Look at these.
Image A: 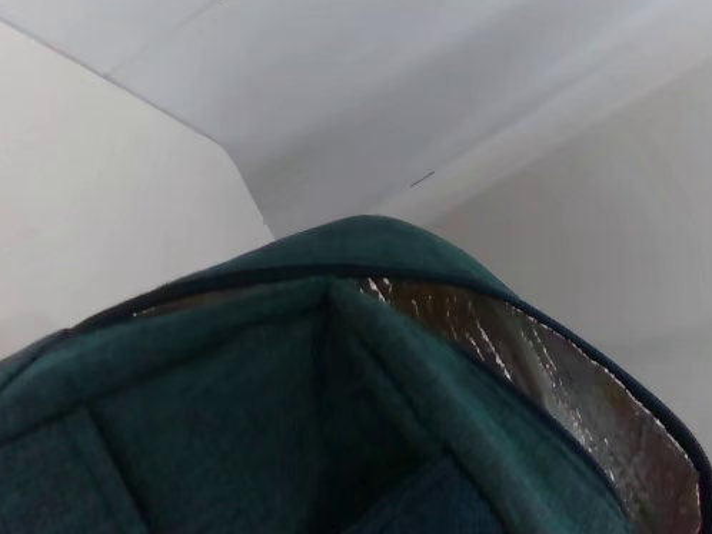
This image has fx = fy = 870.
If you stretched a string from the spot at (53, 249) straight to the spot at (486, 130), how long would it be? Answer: Roughly 0.93 m
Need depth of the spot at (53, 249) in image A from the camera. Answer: Roughly 0.45 m
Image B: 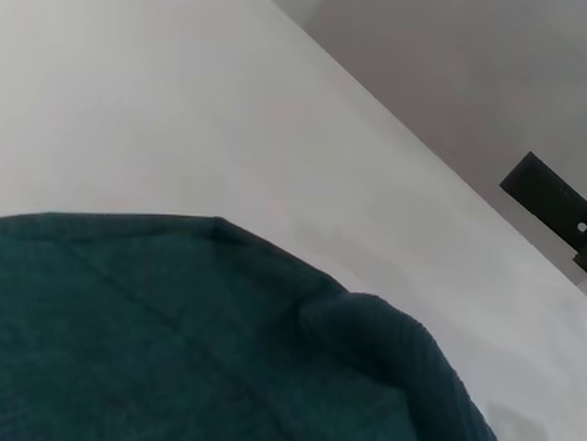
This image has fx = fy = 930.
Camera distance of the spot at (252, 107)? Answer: Roughly 0.57 m
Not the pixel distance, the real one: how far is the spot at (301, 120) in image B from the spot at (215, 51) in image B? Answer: Roughly 0.07 m
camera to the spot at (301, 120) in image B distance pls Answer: Roughly 0.60 m
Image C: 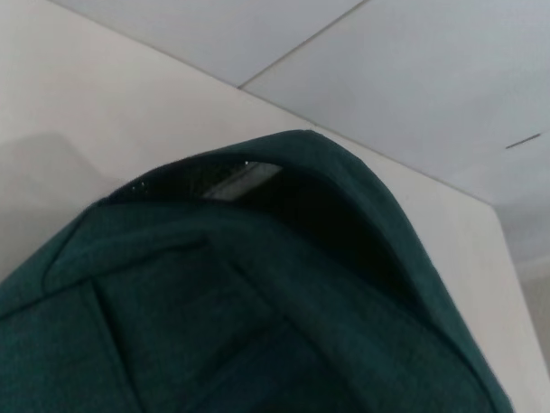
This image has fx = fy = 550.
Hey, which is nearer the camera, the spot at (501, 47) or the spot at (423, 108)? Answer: The spot at (501, 47)
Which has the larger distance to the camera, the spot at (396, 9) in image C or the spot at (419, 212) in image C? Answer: The spot at (419, 212) in image C
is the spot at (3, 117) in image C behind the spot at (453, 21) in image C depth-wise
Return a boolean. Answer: False
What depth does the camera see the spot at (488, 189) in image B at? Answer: Roughly 1.64 m
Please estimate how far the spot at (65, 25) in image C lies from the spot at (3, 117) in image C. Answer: Roughly 0.09 m
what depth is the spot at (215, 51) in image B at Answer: Roughly 0.59 m
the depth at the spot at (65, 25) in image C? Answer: Roughly 0.38 m
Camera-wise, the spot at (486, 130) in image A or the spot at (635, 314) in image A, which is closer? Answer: The spot at (486, 130) in image A
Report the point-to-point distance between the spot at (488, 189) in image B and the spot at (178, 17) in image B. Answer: Roughly 1.13 m
